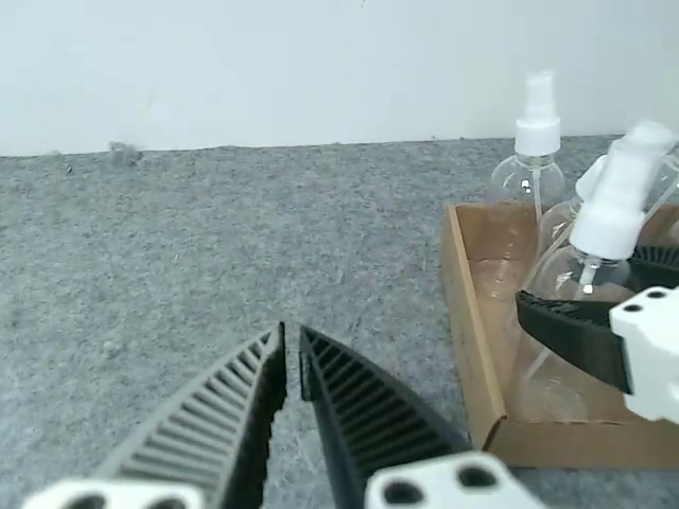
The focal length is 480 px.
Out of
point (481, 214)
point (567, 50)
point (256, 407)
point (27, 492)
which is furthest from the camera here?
point (567, 50)

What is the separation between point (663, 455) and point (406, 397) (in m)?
0.207

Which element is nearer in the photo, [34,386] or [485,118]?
[34,386]

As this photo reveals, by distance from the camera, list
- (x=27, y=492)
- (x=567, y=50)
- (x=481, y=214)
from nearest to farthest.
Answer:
(x=27, y=492) → (x=481, y=214) → (x=567, y=50)

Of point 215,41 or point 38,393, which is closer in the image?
point 38,393

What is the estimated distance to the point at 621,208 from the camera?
0.181 meters

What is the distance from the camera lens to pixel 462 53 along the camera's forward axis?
430 mm

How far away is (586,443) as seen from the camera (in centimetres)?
22.4

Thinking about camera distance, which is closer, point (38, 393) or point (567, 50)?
point (38, 393)

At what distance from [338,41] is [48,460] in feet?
1.222

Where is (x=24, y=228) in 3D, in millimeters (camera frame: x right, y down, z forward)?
(-259, -23, 396)

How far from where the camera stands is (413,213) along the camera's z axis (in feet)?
1.312

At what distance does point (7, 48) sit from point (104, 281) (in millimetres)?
237

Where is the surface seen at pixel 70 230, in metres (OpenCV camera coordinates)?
(-0.219, -0.021, 0.393)

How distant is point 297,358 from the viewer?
28.9 cm

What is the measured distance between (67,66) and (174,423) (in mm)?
442

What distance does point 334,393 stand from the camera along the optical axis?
0.102 meters

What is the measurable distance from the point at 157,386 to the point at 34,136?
324mm

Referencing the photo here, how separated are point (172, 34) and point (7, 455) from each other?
0.336m

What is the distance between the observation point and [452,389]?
0.920 feet

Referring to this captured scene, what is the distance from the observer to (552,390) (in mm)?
259

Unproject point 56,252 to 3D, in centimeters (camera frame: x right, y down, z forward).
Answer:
(-21.9, -0.3, 37.4)

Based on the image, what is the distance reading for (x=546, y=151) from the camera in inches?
10.18
